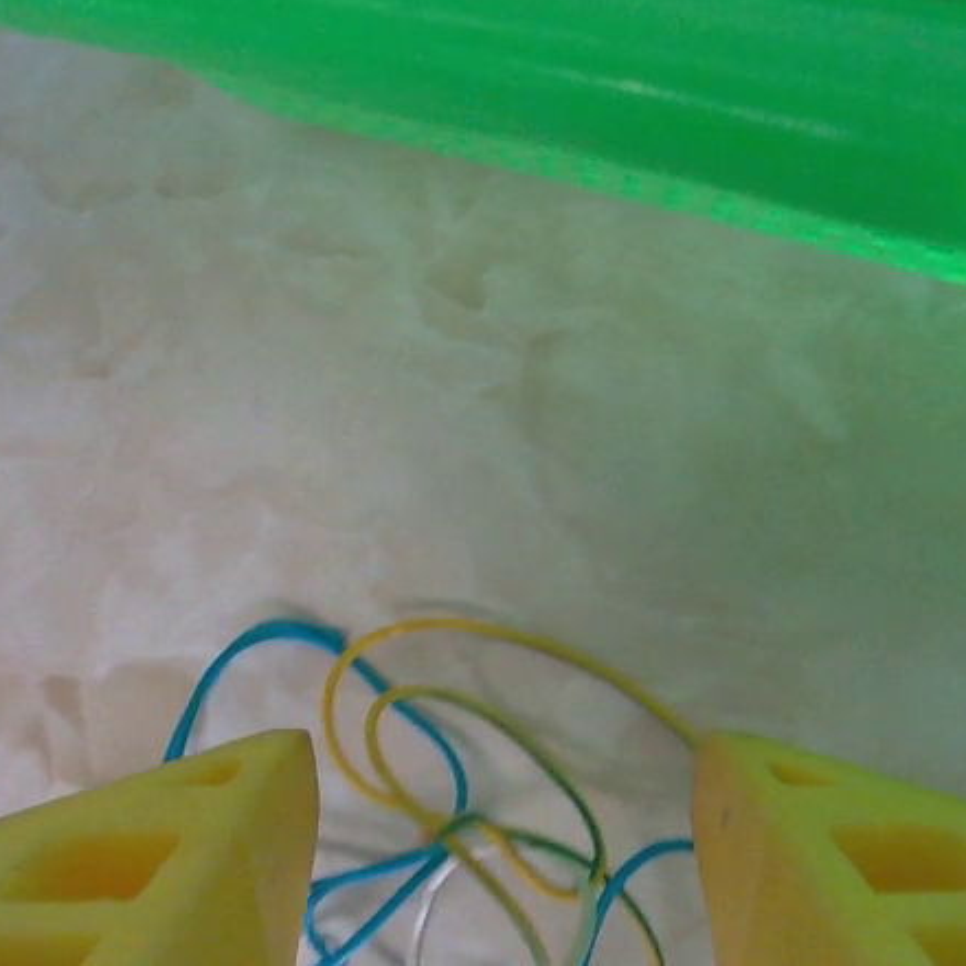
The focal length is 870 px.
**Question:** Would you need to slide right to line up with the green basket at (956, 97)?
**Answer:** yes

